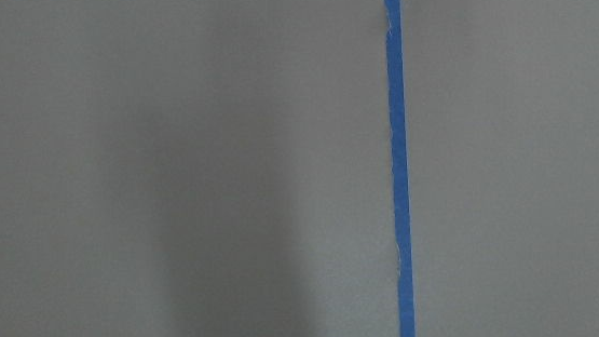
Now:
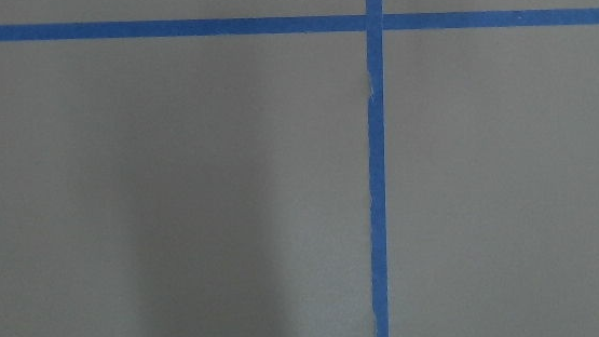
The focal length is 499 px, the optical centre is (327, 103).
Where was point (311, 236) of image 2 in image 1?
[334, 170]
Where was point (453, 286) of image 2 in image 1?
[476, 217]
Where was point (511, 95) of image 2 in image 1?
[527, 26]
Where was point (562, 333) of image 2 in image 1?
[586, 261]
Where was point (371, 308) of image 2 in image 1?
[395, 240]
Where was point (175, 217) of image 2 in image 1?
[202, 155]
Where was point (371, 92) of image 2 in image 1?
[390, 27]
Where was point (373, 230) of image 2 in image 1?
[395, 163]
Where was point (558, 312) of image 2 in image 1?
[581, 241]
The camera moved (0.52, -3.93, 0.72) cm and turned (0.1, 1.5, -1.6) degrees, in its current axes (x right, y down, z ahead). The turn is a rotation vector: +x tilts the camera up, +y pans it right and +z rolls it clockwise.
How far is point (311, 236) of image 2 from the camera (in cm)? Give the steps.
Match in image 1: (334, 170)
Lens distortion: small
Without the rotation = (334, 170) rotated by (-0.1, -1.5, 1.6) degrees = (319, 171)
Parallax in y = 171 - 236 = -65 px
Pixels from centre = 171 - 103 = 68 px
Depth = (focal length × move down - pixels from centre × move ahead) / parallax = (499 × (-3.93) - 68 × 0.72) / (-65) = (-1961.07 - 48.96) / (-65) = -2010.03 / (-65) = 30.9 cm
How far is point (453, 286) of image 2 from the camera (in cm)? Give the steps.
Match in image 1: (476, 217)
Lens distortion: small
Without the rotation = (476, 217) rotated by (-0.1, -1.5, 1.6) degrees = (459, 221)
Parallax in y = 221 - 286 = -65 px
Pixels from centre = 221 - 103 = 118 px
Depth = (focal length × move down - pixels from centre × move ahead) / parallax = (499 × (-3.93) - 118 × 0.72) / (-65) = (-1961.07 - 84.96) / (-65) = -2046.03 / (-65) = 31.5 cm
